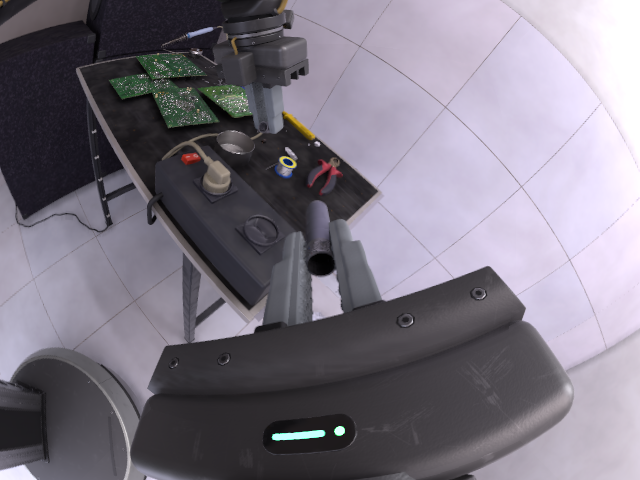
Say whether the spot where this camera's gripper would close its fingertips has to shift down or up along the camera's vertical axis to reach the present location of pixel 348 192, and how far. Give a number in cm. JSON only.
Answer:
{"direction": "up", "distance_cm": 11.0}

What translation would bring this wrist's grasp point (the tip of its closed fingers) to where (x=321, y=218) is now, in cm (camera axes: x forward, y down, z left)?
(0.9, -1.4, -0.1)

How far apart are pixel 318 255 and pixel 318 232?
16 mm

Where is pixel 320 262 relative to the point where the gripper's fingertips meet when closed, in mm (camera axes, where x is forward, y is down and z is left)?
(-8, 13, -1)

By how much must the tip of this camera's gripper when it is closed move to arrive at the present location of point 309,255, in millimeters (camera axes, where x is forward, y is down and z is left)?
(-25, 8, 5)

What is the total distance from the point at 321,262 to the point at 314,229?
2.0 centimetres

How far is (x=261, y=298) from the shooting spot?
0.315 m

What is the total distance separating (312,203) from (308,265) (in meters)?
0.068

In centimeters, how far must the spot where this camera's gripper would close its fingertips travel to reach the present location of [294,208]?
30.8

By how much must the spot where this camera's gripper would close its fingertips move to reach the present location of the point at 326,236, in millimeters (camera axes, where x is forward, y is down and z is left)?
(-11, -2, -4)

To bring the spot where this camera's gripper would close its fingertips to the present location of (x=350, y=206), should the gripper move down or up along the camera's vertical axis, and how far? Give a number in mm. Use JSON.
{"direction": "up", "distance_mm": 73}

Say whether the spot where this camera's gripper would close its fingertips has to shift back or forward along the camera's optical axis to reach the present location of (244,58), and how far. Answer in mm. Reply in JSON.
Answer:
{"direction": "forward", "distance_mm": 49}

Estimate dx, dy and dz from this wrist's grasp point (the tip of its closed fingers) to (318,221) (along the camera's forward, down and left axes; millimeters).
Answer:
(5, -12, 1)

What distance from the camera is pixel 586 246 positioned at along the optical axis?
602mm

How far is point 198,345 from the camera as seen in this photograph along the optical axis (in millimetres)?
69

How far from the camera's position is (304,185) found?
50.5cm

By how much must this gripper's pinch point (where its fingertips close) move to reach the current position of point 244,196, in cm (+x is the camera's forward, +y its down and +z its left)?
(17.3, -5.9, 10.2)

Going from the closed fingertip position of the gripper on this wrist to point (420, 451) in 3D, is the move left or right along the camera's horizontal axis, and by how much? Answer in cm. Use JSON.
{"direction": "right", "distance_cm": 1.7}

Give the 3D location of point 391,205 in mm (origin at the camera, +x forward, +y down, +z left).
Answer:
(1051, -150, -311)

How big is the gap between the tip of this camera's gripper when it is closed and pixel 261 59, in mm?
208
